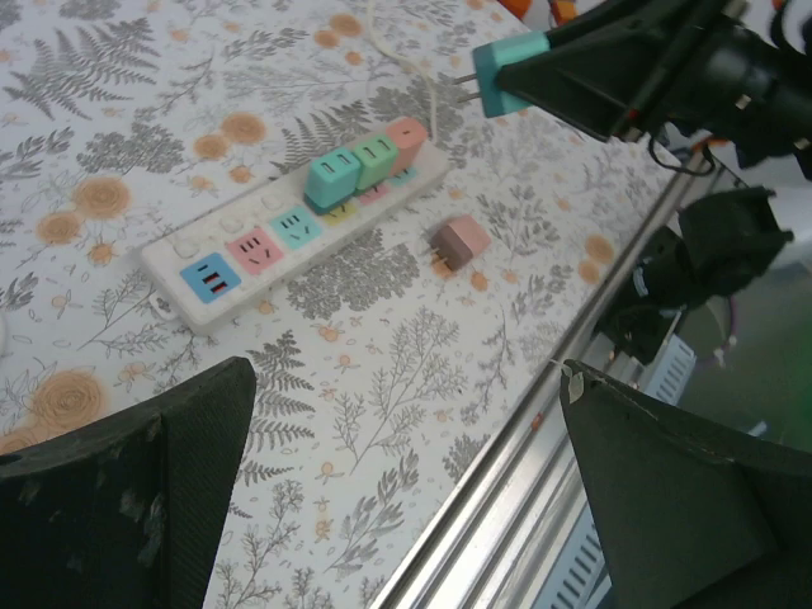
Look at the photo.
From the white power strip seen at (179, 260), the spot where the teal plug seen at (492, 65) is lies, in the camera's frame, 0.227 m right, 0.115 m up and 0.073 m back.
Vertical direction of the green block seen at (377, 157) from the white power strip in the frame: up
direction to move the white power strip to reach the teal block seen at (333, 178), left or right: right
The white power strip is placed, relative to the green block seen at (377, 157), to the left in this shot.
